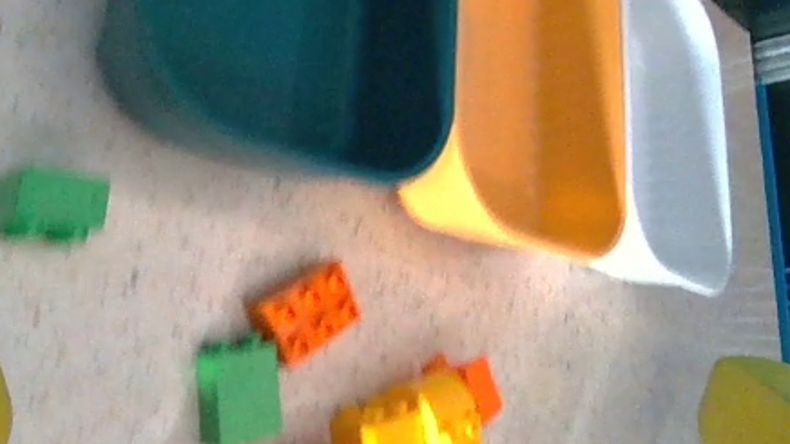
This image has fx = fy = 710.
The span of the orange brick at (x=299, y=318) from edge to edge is 30 mm.
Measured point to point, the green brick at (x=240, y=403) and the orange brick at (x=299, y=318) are 44 mm apart.
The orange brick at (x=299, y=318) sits 315 mm from the camera.
